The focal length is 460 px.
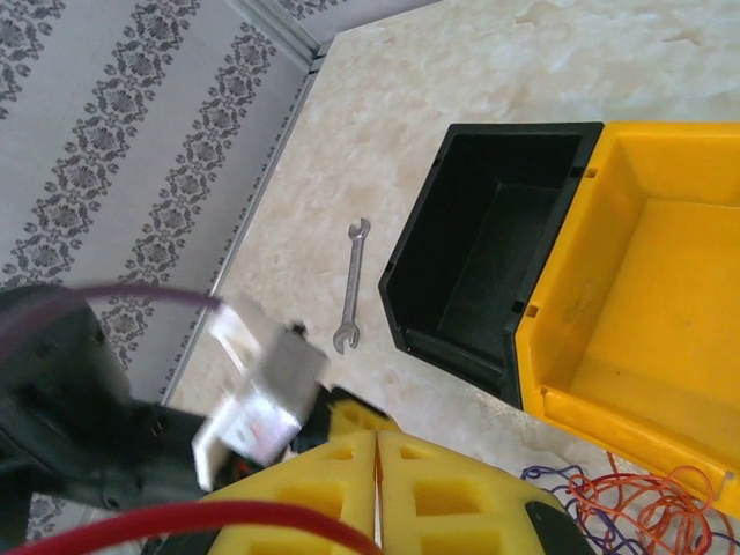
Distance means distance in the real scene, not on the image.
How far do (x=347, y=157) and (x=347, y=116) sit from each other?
74 millimetres

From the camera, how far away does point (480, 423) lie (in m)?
0.34

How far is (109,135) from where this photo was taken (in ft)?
2.08

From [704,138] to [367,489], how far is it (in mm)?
258

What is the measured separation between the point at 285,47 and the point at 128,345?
21.81 inches

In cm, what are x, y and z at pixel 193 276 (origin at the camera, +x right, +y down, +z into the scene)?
(-29.3, -0.9, 75.4)

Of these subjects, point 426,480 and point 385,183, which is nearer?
point 426,480

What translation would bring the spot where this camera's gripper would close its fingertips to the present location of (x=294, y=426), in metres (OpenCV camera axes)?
(-0.030, 0.021, 0.085)

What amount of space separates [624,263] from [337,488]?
0.30 metres

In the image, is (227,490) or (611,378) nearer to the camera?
(227,490)

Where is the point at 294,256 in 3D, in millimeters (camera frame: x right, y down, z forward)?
(-96, -33, 577)

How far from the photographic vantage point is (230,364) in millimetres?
588

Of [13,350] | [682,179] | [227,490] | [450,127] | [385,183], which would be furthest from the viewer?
[385,183]

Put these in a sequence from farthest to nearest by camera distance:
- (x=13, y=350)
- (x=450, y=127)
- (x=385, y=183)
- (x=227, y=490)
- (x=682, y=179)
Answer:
(x=385, y=183) > (x=450, y=127) > (x=682, y=179) > (x=13, y=350) > (x=227, y=490)

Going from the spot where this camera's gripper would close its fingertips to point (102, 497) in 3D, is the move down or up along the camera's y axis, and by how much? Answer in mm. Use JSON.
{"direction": "down", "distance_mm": 68}

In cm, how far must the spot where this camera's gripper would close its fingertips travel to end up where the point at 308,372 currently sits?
10.0

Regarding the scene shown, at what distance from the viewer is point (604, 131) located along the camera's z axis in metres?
0.27

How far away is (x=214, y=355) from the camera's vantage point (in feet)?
2.04

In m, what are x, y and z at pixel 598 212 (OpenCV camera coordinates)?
(0.134, -0.041, 0.267)

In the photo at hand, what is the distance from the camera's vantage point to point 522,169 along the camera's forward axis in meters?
0.35

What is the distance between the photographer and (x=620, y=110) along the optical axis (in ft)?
1.15

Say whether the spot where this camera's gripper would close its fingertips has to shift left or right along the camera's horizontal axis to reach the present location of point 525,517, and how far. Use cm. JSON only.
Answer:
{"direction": "right", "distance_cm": 2.0}

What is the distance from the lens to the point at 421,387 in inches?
15.13

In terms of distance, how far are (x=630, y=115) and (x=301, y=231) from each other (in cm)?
38.1

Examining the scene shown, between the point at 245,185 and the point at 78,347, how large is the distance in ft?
2.09

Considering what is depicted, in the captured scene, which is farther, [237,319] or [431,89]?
[431,89]

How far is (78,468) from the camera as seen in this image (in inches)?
8.09
